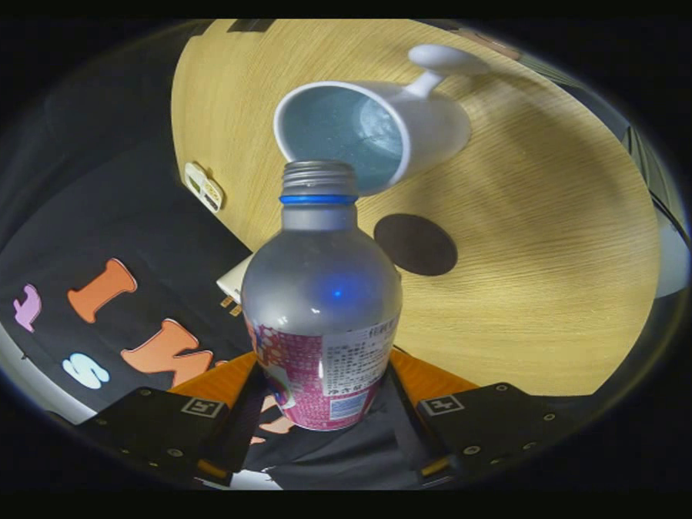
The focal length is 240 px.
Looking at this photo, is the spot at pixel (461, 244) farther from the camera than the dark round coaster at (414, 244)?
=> No.
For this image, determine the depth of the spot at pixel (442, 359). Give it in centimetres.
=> Approximately 48.0 cm.
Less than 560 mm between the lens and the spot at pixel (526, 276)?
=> Yes.
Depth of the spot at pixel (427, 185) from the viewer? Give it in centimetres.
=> Approximately 23.0 cm.
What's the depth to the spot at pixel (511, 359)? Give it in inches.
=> Approximately 13.4 in.
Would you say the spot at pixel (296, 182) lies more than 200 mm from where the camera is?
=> No.
